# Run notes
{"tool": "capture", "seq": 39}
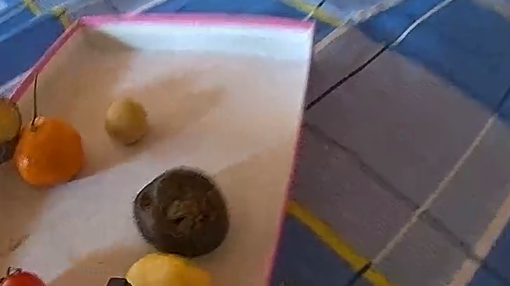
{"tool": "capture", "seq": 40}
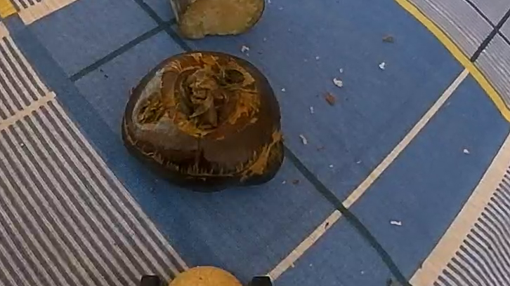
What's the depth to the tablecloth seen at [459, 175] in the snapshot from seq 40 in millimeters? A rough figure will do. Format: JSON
{"result_mm": 153}

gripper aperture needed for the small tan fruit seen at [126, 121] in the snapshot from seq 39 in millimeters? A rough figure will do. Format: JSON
{"result_mm": 28}

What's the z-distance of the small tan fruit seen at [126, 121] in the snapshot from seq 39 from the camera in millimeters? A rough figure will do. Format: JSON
{"result_mm": 249}

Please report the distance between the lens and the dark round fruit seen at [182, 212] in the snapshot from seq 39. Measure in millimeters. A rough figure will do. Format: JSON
{"result_mm": 194}

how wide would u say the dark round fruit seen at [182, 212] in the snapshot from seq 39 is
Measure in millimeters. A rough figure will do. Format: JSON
{"result_mm": 43}

